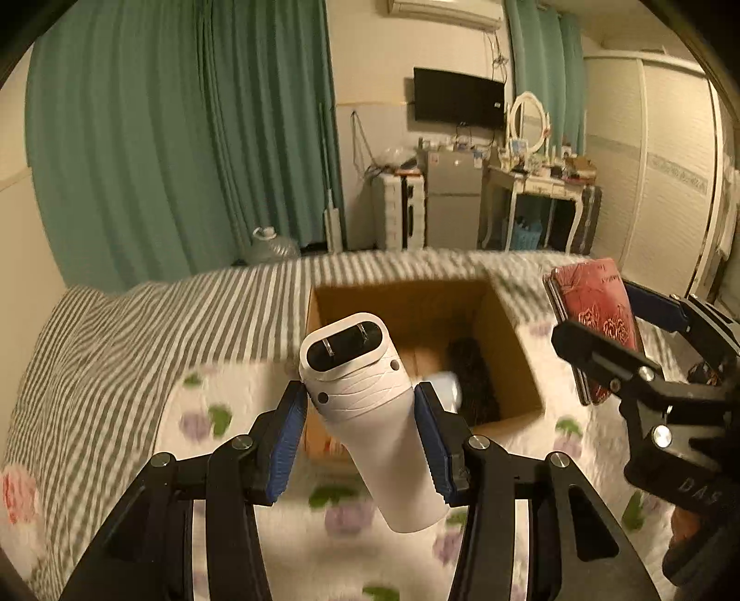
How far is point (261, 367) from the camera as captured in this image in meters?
0.358

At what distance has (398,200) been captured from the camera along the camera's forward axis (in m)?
1.641

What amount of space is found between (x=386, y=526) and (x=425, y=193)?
178.9cm

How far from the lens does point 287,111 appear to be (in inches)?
63.39

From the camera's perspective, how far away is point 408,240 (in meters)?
1.819

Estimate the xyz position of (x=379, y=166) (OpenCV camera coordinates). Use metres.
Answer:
(0.154, -1.070, 1.828)

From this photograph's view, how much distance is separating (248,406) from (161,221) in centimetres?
130.1

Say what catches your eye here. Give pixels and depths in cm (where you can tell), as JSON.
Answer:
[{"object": "grey checked blanket", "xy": [139, 323], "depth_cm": 43.8}, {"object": "white floral quilt", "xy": [222, 415], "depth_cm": 30.4}, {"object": "red tin", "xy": [594, 292]}, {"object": "fridge", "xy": [453, 204], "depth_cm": 170.7}, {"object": "dressing table", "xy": [537, 185], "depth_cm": 153.3}, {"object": "open cardboard box", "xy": [513, 360], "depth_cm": 27.2}]

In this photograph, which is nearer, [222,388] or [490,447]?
[490,447]

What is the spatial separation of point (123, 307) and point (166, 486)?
0.667 metres

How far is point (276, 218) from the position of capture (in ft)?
6.909

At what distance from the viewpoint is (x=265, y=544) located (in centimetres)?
20.0

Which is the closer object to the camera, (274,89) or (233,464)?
(233,464)

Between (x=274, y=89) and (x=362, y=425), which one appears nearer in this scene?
(x=362, y=425)

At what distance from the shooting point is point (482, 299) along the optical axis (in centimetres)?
34.2

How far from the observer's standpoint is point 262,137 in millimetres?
1704

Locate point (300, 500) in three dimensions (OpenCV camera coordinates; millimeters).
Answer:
(-60, 190, 246)

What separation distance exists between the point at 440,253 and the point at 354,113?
172.4 centimetres
